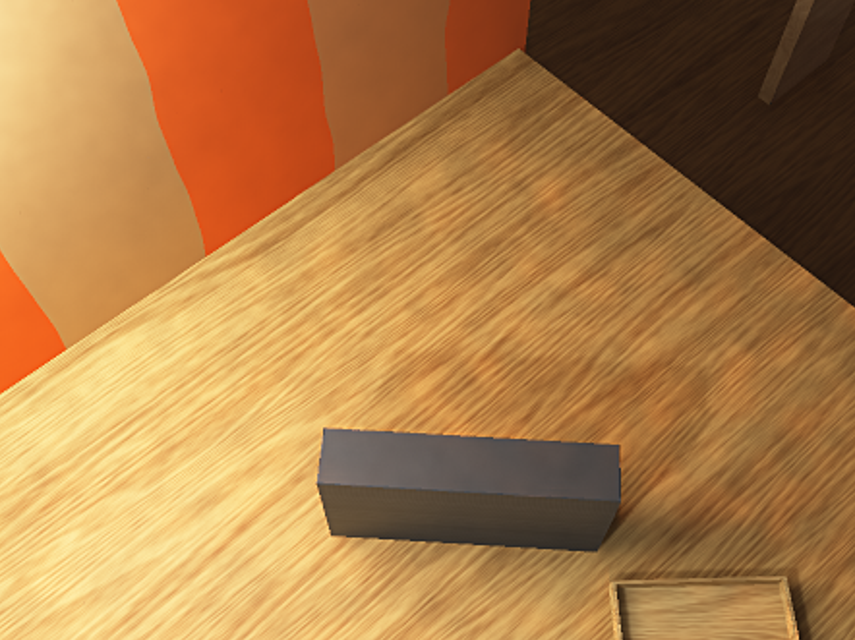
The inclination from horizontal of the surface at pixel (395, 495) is 88 deg.
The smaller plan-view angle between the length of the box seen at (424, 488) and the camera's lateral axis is 4 deg.
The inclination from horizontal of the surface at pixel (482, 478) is 0 deg.
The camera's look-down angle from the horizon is 58 deg.
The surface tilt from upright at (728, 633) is 90 deg.
